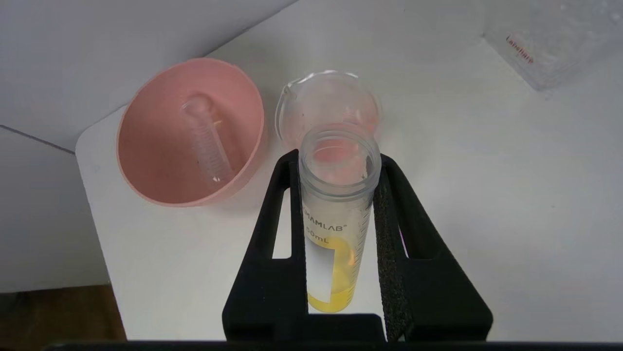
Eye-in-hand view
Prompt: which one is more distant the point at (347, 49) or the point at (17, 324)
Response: the point at (17, 324)

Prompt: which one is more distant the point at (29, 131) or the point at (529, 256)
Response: the point at (29, 131)

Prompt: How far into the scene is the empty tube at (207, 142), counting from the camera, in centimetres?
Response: about 35.9 cm

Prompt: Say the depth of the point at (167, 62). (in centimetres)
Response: about 38.8 cm

